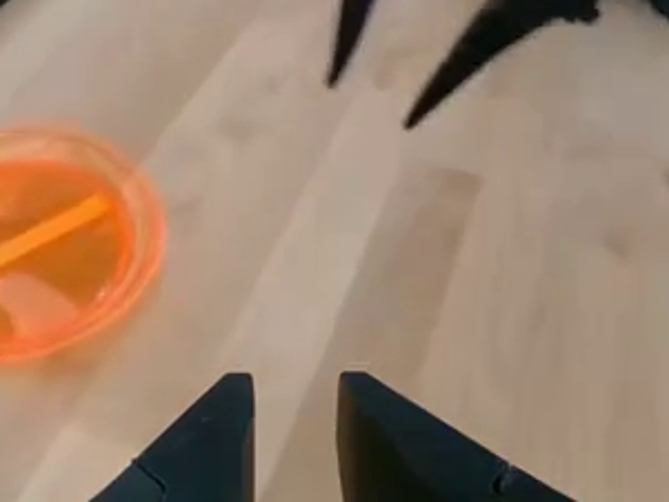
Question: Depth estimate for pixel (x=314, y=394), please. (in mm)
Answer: Approximately 346 mm.

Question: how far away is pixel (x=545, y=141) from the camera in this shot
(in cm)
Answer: Approximately 51.8 cm.

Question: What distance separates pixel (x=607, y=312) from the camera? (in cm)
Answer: Approximately 42.3 cm.

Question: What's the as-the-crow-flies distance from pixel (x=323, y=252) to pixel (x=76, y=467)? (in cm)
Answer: Approximately 17.9 cm.

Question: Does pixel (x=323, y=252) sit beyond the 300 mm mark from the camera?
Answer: Yes.

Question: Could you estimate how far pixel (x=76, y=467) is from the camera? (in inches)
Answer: Approximately 11.6 in.

